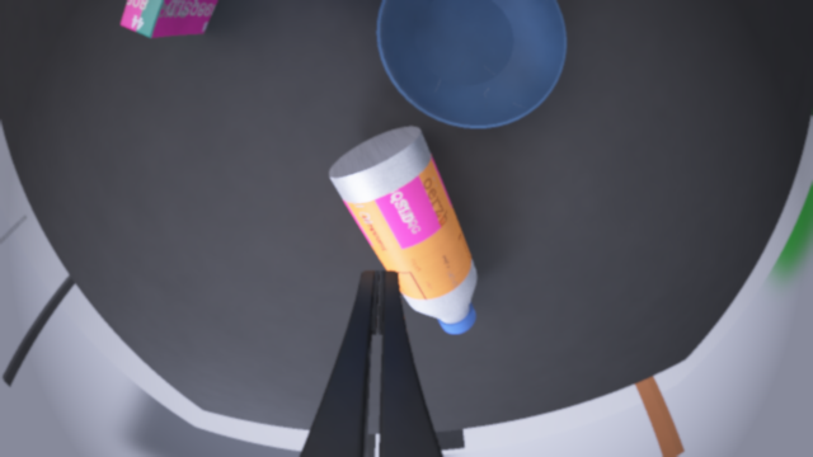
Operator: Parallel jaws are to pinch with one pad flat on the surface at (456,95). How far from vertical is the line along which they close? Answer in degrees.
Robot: 39 deg
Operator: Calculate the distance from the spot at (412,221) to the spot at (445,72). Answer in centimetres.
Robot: 8.6 cm
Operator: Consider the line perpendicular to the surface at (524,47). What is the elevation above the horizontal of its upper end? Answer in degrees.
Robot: 52 deg
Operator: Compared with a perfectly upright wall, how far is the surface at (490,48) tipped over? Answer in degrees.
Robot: 90 deg
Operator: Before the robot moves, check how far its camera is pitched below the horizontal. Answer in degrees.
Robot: 55 deg
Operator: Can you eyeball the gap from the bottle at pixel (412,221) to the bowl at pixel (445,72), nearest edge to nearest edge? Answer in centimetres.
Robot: 1.0 cm
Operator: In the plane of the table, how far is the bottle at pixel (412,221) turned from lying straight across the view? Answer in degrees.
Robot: 67 deg
